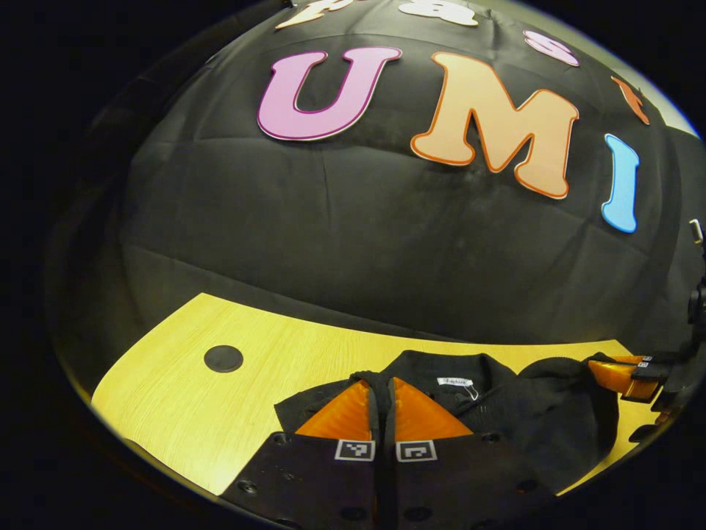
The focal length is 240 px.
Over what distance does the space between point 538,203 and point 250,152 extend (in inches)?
22.39

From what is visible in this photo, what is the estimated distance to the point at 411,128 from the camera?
1.065ft

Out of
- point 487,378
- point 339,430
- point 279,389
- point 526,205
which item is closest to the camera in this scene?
point 339,430

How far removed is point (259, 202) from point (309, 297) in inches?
9.12

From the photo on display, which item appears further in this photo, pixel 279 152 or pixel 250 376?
pixel 279 152

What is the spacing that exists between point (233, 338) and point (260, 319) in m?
0.061

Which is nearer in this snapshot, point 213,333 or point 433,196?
point 213,333

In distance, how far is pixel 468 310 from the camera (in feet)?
1.345

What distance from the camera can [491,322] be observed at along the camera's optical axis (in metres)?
0.409

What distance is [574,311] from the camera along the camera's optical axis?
0.350 meters

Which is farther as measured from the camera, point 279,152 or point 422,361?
point 279,152

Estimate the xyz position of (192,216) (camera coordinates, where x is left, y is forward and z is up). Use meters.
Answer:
(0.373, 0.432, 0.123)

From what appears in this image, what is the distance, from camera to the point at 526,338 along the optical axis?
0.402m

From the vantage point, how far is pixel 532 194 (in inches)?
12.43

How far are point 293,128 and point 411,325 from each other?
496 mm

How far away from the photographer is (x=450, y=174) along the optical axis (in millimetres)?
339

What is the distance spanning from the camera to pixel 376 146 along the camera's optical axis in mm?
347

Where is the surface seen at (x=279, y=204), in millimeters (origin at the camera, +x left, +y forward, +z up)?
(138, 404, 125)

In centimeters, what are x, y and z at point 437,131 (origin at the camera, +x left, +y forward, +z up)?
(-13.4, 31.6, 26.0)

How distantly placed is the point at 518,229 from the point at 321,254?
0.368 m

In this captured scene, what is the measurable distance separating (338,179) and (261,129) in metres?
0.218

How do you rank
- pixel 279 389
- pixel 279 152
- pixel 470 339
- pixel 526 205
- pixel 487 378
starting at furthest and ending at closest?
1. pixel 470 339
2. pixel 279 152
3. pixel 526 205
4. pixel 487 378
5. pixel 279 389

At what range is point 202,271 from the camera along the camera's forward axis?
18.22 inches
